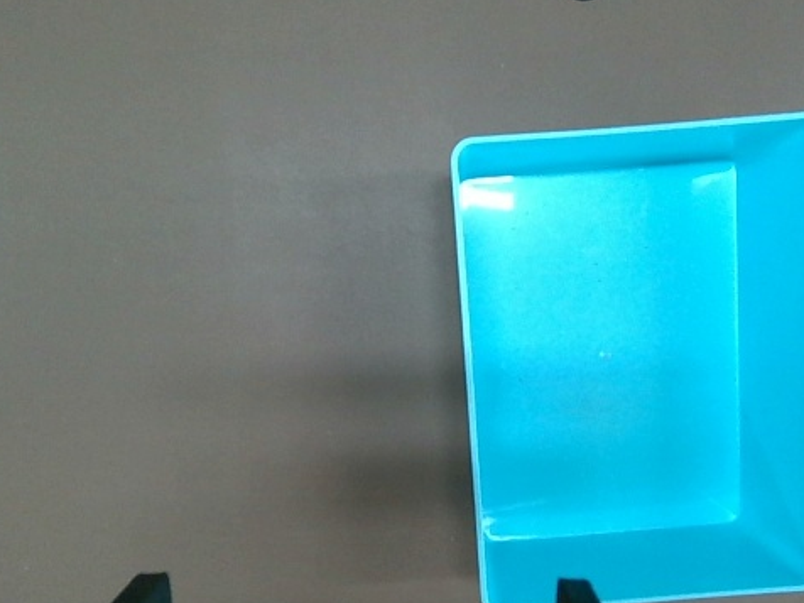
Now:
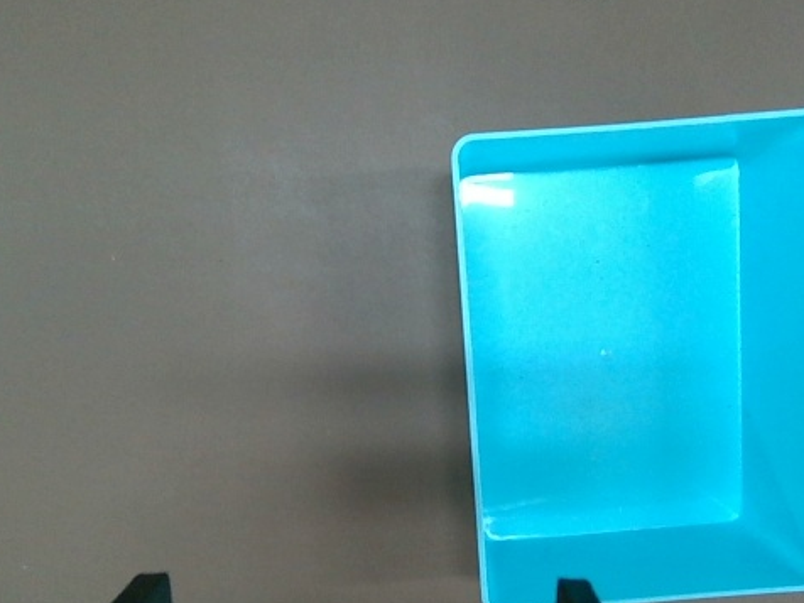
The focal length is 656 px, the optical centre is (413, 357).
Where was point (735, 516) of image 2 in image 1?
[733, 517]
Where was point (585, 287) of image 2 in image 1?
[584, 290]
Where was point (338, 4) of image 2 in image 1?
[339, 9]
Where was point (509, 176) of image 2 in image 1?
[508, 179]
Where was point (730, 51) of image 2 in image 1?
[727, 55]
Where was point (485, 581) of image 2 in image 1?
[485, 582]
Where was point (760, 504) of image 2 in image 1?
[759, 505]
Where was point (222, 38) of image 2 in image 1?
[223, 42]
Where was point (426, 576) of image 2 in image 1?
[426, 577]
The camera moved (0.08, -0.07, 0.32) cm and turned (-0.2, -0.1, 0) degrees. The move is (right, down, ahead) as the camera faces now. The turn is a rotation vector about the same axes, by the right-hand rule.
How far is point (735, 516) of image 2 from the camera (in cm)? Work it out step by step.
Same point in image 1: (733, 517)
Lens distortion: small
With the camera's turn undone = (733, 517) rotated by (0.2, 0.1, 0) degrees = (734, 515)
Shift in x = 734 − 735 = -1 px, too small to triangulate
Estimated depth ≈ 54.1 cm
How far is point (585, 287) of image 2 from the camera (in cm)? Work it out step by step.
Same point in image 1: (584, 290)
Lens distortion: small
With the camera's turn undone = (584, 290) rotated by (0.2, 0.1, 0) degrees = (585, 288)
Shift in y = 288 − 287 = 1 px, too small to triangulate
Estimated depth ≈ 51.7 cm
